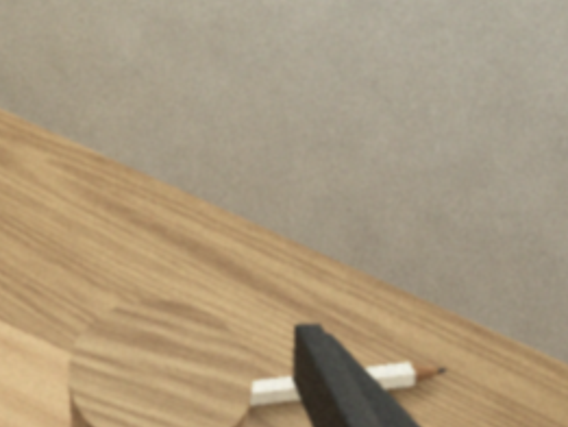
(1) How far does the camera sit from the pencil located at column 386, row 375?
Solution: The pencil located at column 386, row 375 sits about 26.9 cm away.
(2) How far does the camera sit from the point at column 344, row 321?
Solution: The point at column 344, row 321 sits about 29.9 cm away.
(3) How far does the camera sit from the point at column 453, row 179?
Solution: The point at column 453, row 179 sits about 69.9 cm away.
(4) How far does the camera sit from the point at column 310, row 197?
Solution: The point at column 310, row 197 sits about 78.5 cm away.
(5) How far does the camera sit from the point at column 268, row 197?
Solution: The point at column 268, row 197 sits about 81.1 cm away.
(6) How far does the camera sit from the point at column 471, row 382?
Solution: The point at column 471, row 382 sits about 28.7 cm away.
